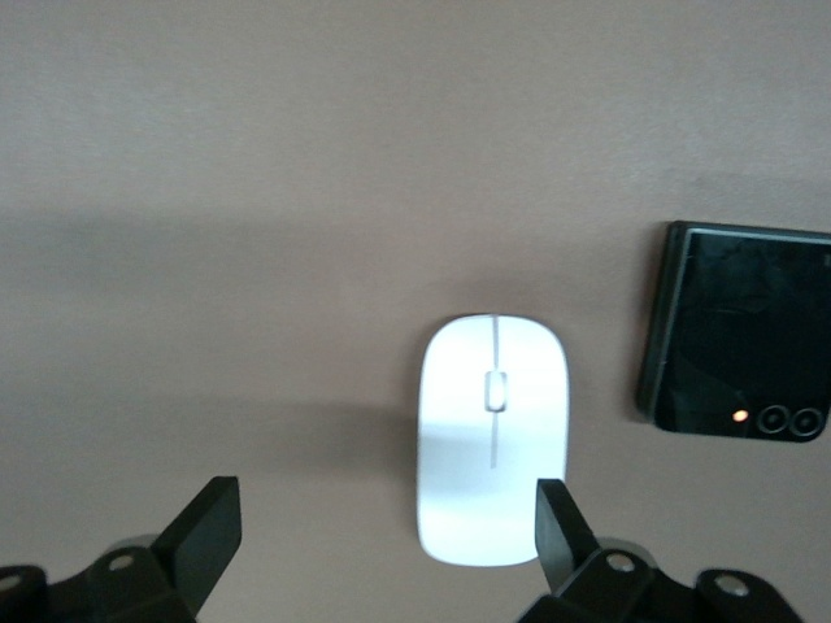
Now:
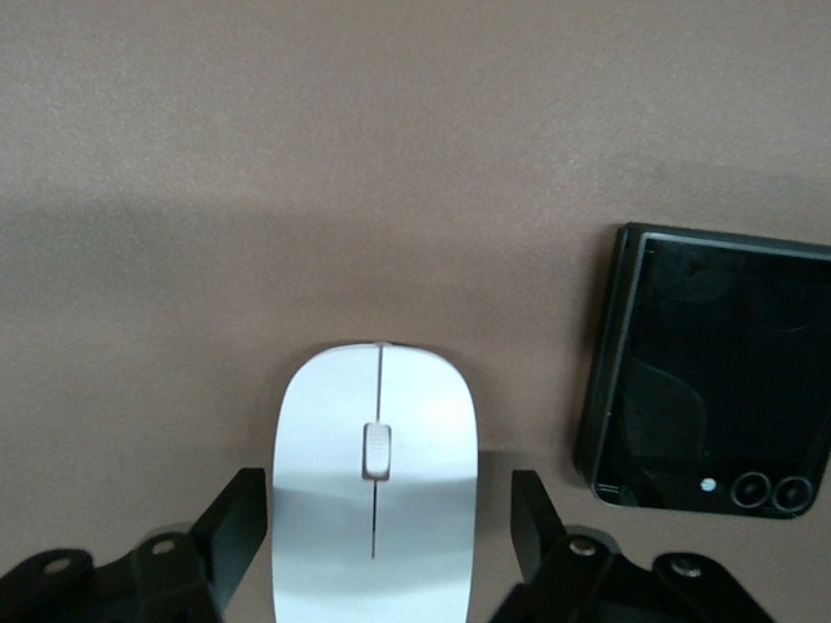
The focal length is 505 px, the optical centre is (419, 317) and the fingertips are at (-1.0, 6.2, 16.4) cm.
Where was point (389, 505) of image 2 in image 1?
[504, 431]
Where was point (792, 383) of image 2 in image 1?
[804, 337]
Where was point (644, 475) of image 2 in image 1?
[690, 410]
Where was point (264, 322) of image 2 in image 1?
[404, 301]
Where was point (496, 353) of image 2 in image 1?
[577, 320]
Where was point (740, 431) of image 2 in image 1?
[764, 375]
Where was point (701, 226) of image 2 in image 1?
[732, 221]
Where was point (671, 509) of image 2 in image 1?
[712, 435]
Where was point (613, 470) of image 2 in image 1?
[667, 406]
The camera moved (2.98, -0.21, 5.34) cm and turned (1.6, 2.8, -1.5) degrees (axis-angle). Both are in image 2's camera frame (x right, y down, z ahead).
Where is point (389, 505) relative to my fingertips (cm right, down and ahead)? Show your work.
Same point in image 1: (504, 431)
Lens distortion: small
Corrected for the turn = (504, 431) rotated by (-1.6, -2.8, 1.5) degrees = (476, 447)
Shift in x = 476 − 389 = 87 px
Pixels from centre = 476 − 419 = 57 px
Depth = (focal length × move right − pixels from centre × move ahead) ÷ shift = (505 × 2.98 − 57 × 5.34) ÷ 87 = (1504.9 − 304.38) ÷ 87 = 1200.52 ÷ 87 = 13.8 cm
Right of the camera = (x − centre x) × depth ÷ focal length = (389 − 419) × 13.8 ÷ 505 = -0.8 cm
Down from the camera = (y − centre y) × depth ÷ focal length = (505 − 317) × 13.8 ÷ 505 = 5.1 cm
From the fingertips = (right, down, depth) − fingertips = (-0.8, 5.1, 13.8) − (-1.0, 6.2, 16.4) = (0.2, -1.1, -2.6) cm
Between the fingers? maybe
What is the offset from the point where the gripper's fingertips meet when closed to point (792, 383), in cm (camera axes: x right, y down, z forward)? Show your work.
Same point in image 1: (804, 337)
Lens distortion: small
Corrected for the turn = (804, 337) rotated by (-1.6, -2.8, 1.5) degrees = (766, 360)
Shift in x = 766 − 792 = -26 px
Pixels from centre = 766 − 419 = 347 px
Depth = (focal length × move right − pixels from centre × move ahead) ÷ shift = (505 × 2.98 − 347 × 5.34) ÷ (-26) = (1504.9 − 1852.98) ÷ (-26) = -348.08 ÷ (-26) = 13.4 cm
Right of the camera = (x − centre x) × depth ÷ focal length = (792 − 419) × 13.4 ÷ 505 = 9.9 cm
Down from the camera = (y − centre y) × depth ÷ focal length = (383 − 317) × 13.4 ÷ 505 = 1.8 cm
From the fingertips = (right, down, depth) − fingertips = (9.9, 1.8, 13.4) − (-1.0, 6.2, 16.4) = (10.9, -4.4, -3.0) cm
Between the fingers? no
